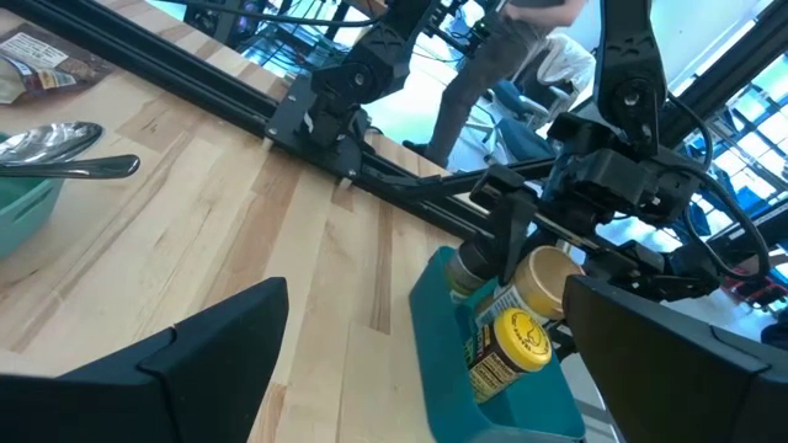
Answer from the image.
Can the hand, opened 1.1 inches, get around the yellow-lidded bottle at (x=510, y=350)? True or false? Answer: false
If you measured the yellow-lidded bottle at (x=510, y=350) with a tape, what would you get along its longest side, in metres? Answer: roughly 0.067 metres
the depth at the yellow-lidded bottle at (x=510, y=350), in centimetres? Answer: roughly 30.2 centimetres
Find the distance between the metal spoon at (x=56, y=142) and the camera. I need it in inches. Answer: roughly 9.7 inches
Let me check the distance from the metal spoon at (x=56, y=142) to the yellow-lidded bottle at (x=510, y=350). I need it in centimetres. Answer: roughly 33.7 centimetres
